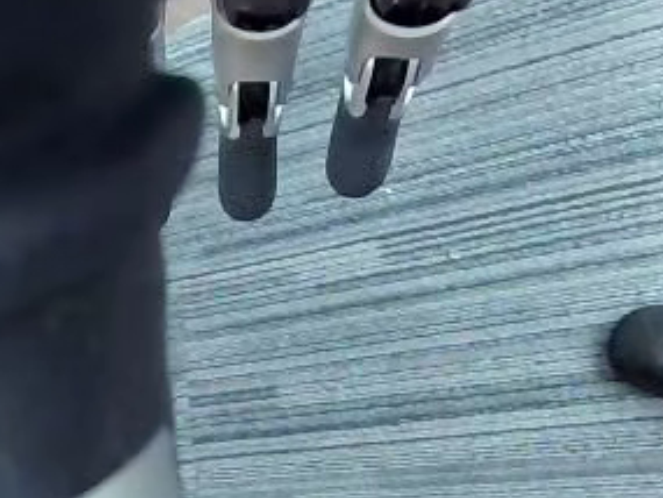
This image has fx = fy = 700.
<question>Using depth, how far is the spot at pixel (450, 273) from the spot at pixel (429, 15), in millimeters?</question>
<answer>Looks like 488 millimeters.</answer>
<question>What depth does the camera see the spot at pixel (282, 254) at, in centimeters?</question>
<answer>It's 65.8 centimeters away.</answer>
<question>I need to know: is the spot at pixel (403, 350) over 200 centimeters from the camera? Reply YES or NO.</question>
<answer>NO</answer>
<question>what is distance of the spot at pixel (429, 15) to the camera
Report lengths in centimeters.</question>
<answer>It's 14.2 centimeters away.</answer>
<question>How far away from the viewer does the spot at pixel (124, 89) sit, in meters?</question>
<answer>Somewhere near 0.053 meters.</answer>
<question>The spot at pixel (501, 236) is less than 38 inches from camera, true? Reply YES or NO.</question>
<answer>YES</answer>
